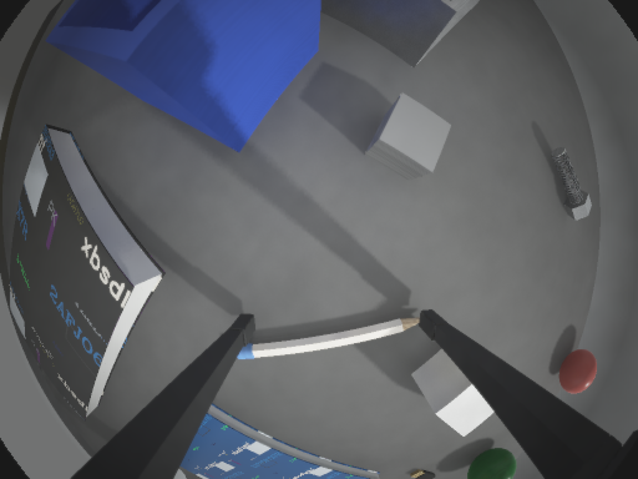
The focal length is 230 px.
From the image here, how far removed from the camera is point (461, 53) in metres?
0.11

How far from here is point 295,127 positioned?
0.11m

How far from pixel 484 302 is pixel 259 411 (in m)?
0.17

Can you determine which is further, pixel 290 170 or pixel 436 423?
pixel 436 423

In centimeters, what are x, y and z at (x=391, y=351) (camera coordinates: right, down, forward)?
(4.6, 7.0, 13.0)

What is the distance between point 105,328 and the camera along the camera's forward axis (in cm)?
9.0

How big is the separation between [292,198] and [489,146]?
133 mm

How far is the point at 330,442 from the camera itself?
0.14m

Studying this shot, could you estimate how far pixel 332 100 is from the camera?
0.11m

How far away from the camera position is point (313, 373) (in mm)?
130

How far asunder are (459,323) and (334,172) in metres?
0.12

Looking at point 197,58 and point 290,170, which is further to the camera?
point 290,170

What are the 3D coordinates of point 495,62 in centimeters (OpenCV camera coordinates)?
(14.1, -14.1, 11.0)

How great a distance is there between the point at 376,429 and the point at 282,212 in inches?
7.02

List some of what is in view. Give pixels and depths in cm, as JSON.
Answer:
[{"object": "block", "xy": [409, 139], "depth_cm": 8.9}, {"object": "book", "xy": [256, 454], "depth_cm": 12.5}, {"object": "bolt", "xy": [571, 186], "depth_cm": 10.8}, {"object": "bin", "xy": [196, 55], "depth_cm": 4.3}, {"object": "pencil", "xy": [327, 339], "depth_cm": 11.9}, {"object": "plug", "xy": [423, 474], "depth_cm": 14.6}]

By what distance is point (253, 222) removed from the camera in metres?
0.12

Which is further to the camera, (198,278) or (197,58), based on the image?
(198,278)

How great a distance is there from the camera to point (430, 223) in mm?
122
